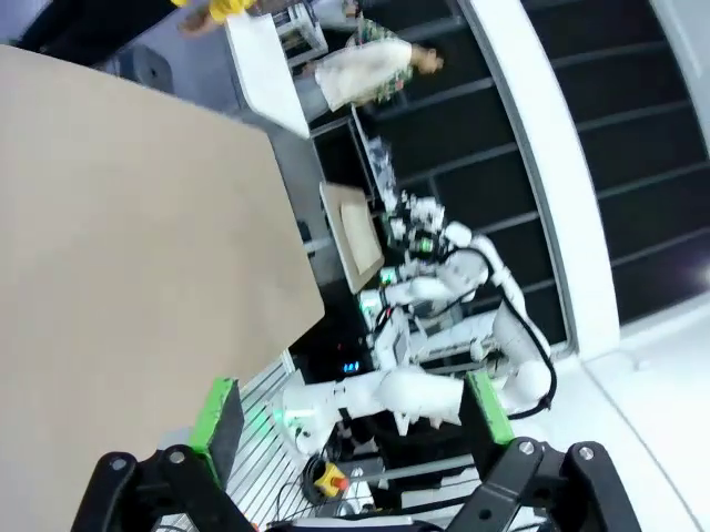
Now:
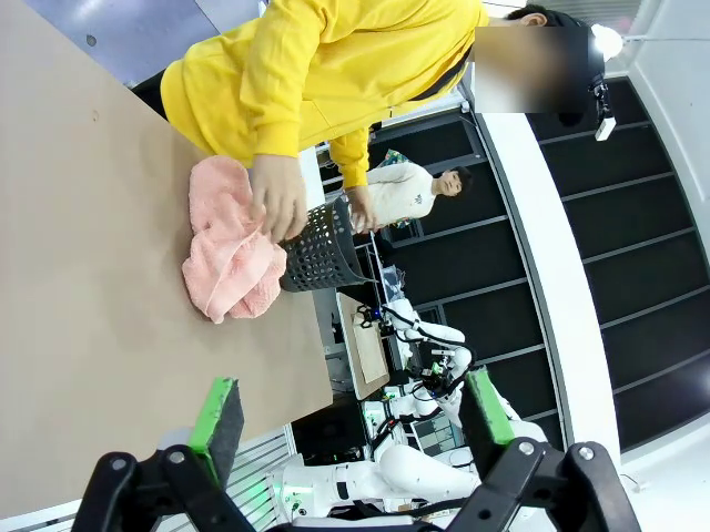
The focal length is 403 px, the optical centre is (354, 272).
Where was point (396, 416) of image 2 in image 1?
[393, 304]
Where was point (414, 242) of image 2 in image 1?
[398, 113]
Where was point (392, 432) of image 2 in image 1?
[391, 318]
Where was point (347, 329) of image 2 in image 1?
[335, 221]
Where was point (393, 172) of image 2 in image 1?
[367, 48]
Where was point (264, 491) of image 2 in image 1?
[266, 421]
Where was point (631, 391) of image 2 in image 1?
[630, 265]
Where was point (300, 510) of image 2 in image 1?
[303, 433]
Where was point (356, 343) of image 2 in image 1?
[346, 233]
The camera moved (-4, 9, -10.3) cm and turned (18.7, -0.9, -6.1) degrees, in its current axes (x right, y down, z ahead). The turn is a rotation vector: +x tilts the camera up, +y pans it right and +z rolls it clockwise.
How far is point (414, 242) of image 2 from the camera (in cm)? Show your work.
In image 1: (398, 113)
Lens distortion: too large to triangulate
Depth: about 468.4 cm
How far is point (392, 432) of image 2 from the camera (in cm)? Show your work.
In image 1: (391, 318)
Lens distortion: too large to triangulate
Depth: about 234.9 cm
